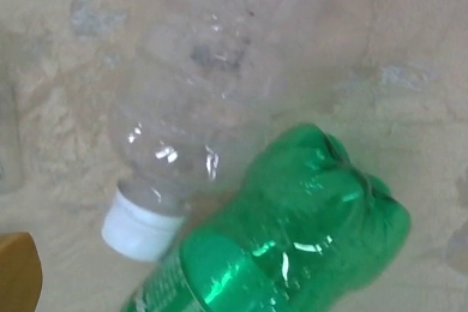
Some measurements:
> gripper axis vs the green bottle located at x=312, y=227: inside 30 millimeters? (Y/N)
N
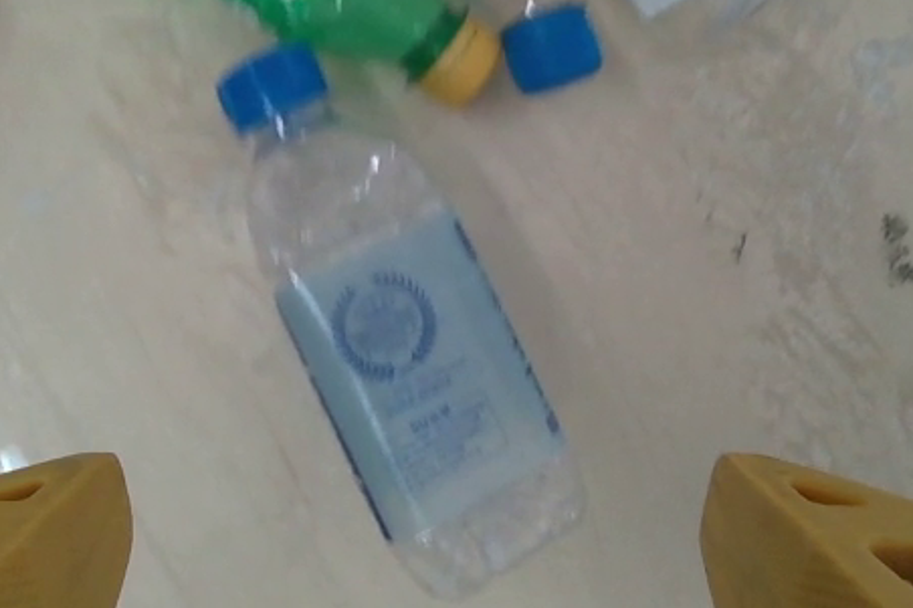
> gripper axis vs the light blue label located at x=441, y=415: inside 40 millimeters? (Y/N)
N
